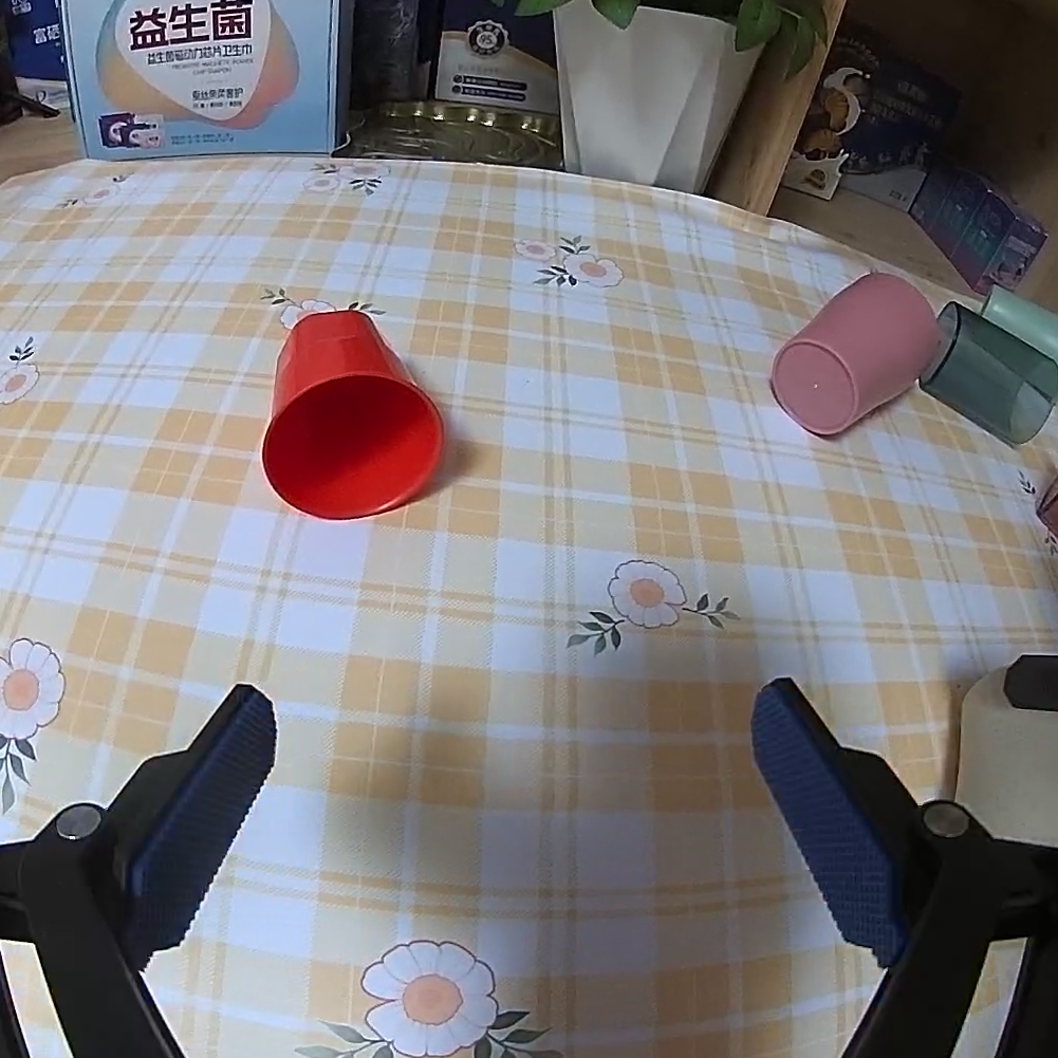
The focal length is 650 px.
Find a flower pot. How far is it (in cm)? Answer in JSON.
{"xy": [645, 89], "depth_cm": 39.8}
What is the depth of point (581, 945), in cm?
16.6
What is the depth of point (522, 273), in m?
0.376
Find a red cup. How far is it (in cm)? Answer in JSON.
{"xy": [350, 418], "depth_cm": 26.5}
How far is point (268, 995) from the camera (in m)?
0.142
